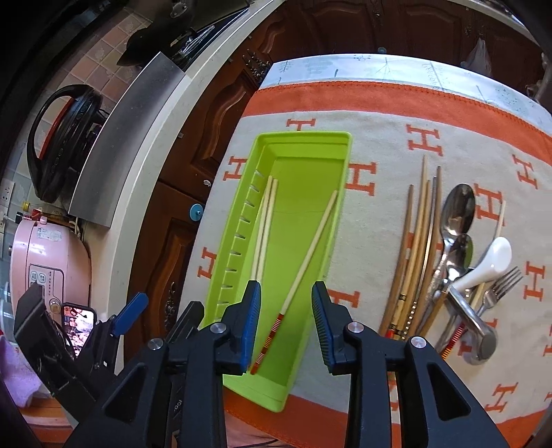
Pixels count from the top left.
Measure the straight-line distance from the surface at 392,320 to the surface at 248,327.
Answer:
Approximately 15.9 cm.
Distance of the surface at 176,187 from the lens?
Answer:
It's roughly 35.8 cm from the lens.
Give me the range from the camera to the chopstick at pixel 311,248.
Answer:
Roughly 22.8 cm from the viewpoint.
